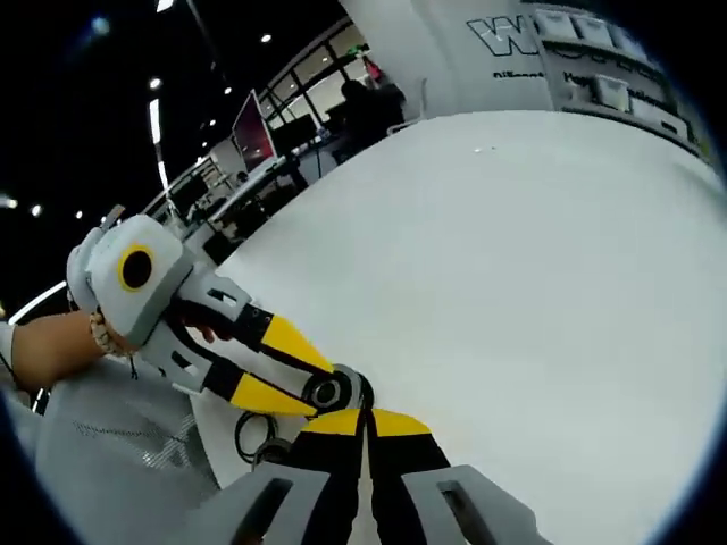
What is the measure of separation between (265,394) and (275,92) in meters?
4.379

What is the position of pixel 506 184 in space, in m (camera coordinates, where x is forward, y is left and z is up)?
(0.244, -0.175, 0.131)

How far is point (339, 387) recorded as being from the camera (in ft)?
0.429

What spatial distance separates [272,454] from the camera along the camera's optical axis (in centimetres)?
11.5

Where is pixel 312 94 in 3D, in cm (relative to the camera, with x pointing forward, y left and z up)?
(257.3, 77.5, 280.6)

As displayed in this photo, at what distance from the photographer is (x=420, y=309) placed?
17.3 centimetres

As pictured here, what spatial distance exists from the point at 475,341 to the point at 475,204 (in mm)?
172

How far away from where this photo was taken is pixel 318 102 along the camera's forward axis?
8.699 feet

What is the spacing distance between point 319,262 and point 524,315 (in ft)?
0.752

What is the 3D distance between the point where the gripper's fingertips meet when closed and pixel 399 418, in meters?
0.037

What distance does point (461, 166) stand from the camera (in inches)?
13.07

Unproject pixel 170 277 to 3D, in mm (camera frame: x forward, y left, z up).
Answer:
(120, 129, 7)

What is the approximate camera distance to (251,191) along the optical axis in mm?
558

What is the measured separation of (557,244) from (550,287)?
5.1 cm

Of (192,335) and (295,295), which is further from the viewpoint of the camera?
(192,335)

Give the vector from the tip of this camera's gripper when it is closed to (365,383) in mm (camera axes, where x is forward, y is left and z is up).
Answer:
(15, 5, 3)

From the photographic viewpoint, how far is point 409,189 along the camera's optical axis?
338mm

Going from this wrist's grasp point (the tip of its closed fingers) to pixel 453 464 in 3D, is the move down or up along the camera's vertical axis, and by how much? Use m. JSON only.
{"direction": "down", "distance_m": 0.027}

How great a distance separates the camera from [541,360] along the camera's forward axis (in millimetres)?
106

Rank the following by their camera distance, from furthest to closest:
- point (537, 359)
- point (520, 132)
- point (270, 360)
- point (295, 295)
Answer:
point (520, 132) → point (295, 295) → point (270, 360) → point (537, 359)

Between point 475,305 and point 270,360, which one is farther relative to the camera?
point 270,360

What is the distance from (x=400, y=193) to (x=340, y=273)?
17.3 cm

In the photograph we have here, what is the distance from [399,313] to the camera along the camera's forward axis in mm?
179

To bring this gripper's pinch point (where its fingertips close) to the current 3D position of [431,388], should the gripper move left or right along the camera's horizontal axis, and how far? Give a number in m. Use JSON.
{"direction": "right", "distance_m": 0.034}

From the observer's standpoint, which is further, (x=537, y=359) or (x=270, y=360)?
(x=270, y=360)

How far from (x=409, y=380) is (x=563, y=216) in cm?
21.1

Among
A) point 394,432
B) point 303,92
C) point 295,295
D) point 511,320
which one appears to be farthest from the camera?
point 303,92
